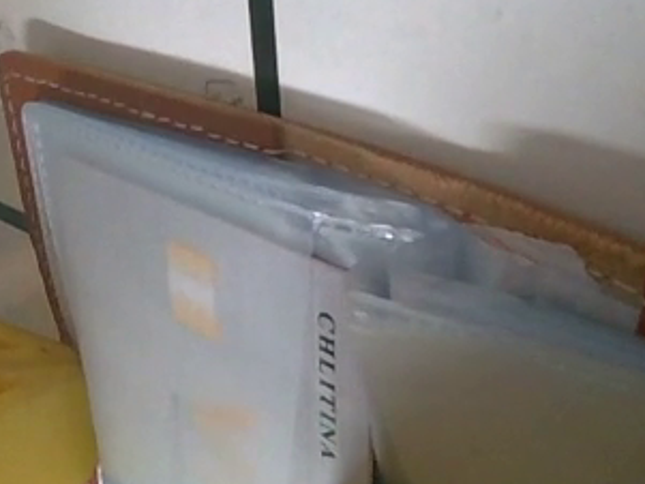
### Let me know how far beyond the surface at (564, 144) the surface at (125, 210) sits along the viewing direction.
about 4.2 centimetres

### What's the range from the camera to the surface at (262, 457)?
about 10.4 centimetres

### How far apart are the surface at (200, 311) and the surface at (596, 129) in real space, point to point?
about 5.6 centimetres

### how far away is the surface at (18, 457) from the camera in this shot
about 12.2 centimetres

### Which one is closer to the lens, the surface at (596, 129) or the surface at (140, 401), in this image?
the surface at (596, 129)

